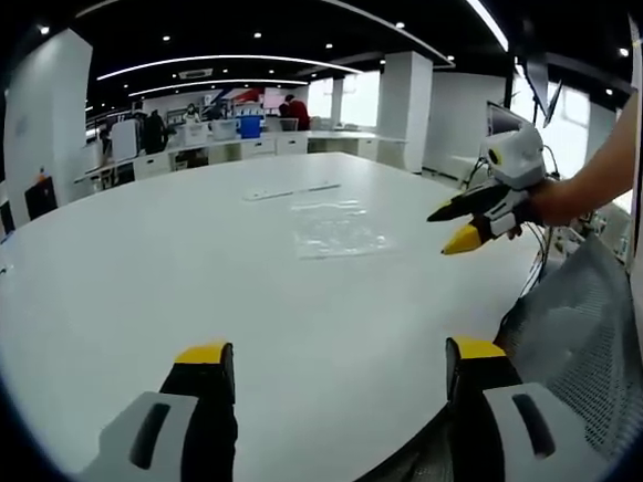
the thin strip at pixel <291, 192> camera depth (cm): 63.7
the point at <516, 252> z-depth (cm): 39.3
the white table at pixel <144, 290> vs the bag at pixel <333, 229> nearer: white table
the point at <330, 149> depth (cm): 336.6
